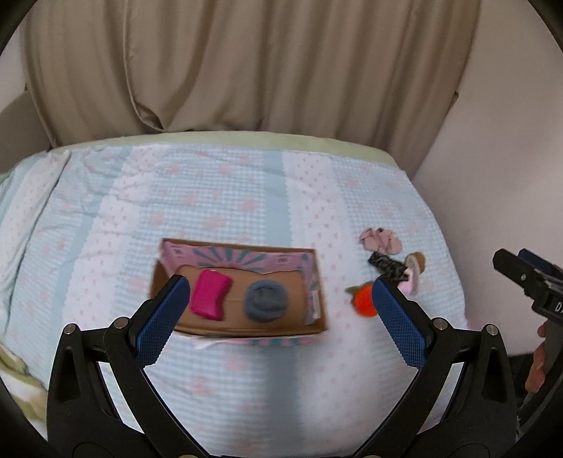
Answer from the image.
Where along the depth axis is the orange plush fruit, counting from the camera? Tell me briefly.
Around 42.1 centimeters.
The magenta soft block at pixel (210, 294) from the open cardboard box at pixel (315, 279), distance? Tell me briefly.
21.0 centimeters
how far away is the grey round plush at pixel (266, 300) from the orange plush fruit at pixel (365, 300)
Answer in a sentence.
That's roughly 21.5 centimeters.
gripper aperture needed for the grey round plush? Tell me briefly.
Best guess: 8.4 centimeters.
